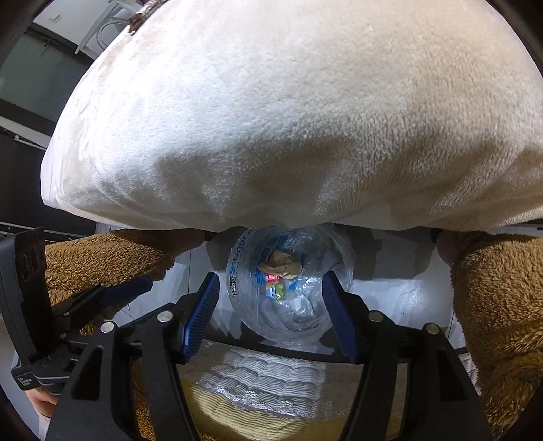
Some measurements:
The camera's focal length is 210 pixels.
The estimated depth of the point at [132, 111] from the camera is 96mm.
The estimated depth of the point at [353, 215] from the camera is 135mm.
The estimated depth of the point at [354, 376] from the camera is 280mm.
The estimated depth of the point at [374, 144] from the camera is 66mm.
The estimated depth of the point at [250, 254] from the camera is 456mm.
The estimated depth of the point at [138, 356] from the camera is 61mm.
